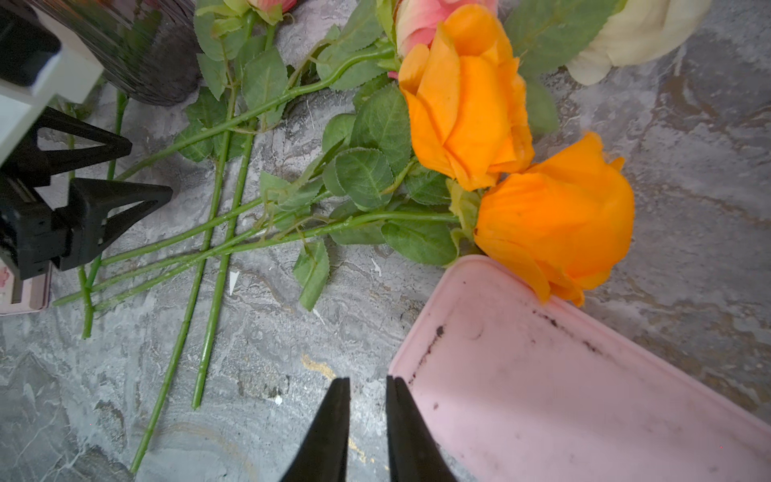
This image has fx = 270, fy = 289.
**depth from camera for the orange rose at x=555, y=221
[cm]**
10.7 cm

**Side offset from my fingertips to the orange rose at x=555, y=221 (cm)?**
right: 7.3 cm

**How far must the arm move sideways so the gripper is aligned with the pink tray at x=544, y=400 (cm)?**
right: 8.0 cm

**Along the gripper's forward direction, how far do the fingertips have left to the pink tray at x=544, y=400 (cm)?**
1.8 cm

